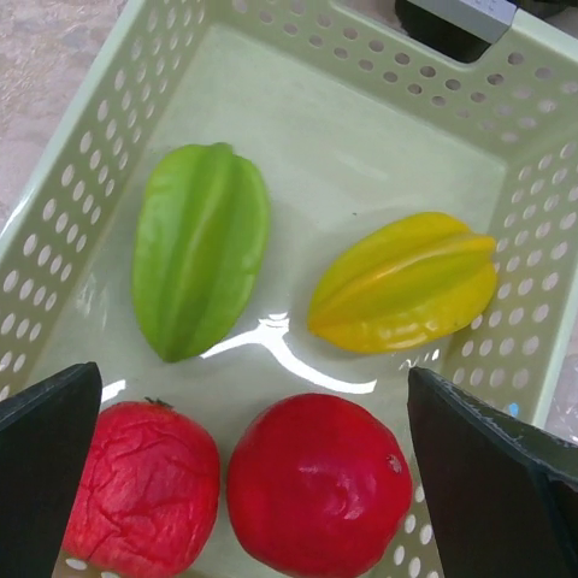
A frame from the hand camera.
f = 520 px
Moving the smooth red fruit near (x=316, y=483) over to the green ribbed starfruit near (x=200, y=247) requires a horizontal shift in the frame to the left.
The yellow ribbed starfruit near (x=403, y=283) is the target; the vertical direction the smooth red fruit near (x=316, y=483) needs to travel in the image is up.
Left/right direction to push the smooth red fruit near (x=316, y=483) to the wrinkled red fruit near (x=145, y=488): left.
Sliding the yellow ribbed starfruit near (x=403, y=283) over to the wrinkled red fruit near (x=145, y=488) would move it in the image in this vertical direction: down.
